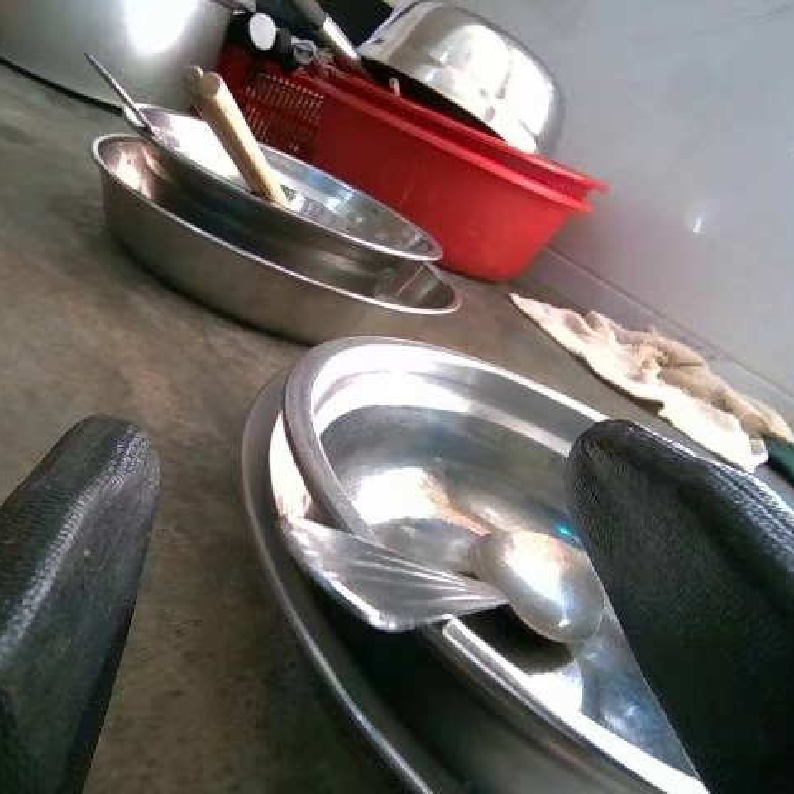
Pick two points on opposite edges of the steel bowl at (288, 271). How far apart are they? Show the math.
Physical span ≈ 14.2 cm
Edge pixels: (103, 191), (416, 327)
Span in the image = sqrt((416 - 103)^2 + (327 - 191)^2) = 341 px
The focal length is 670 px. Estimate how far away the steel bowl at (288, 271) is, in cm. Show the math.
Depth = focal length * physical span / span in the image = 670 * 14.2 / 341 = 27.9 cm
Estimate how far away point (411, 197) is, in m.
0.540
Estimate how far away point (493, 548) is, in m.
0.176
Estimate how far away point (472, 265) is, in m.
0.575
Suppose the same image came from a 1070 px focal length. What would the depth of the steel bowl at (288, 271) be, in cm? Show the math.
Depth = focal length * physical span / span in the image = 1070 * 14.2 / 341 = 44.6 cm
